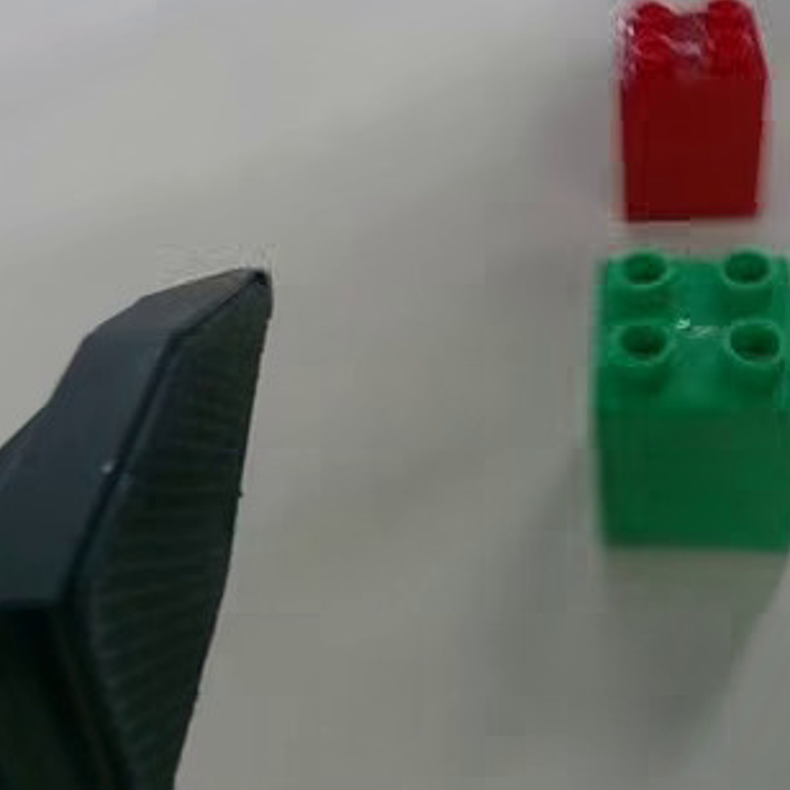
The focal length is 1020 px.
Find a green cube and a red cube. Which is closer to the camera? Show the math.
Green cube: pixel (704, 398), depth ≈ 15.2 cm
Red cube: pixel (693, 111), depth ≈ 22.6 cm
Comparison: 15.2 < 22.6
Closer to the camera: green cube
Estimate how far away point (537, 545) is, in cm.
17.6
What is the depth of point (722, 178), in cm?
23.6
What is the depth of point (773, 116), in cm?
27.1
